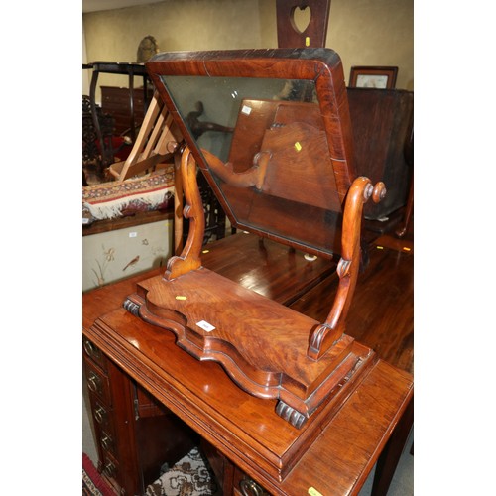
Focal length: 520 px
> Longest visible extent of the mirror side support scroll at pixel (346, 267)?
roughly 33 cm
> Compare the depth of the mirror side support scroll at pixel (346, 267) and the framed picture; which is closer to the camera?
the mirror side support scroll
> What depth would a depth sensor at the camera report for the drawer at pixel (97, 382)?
roughly 129 cm
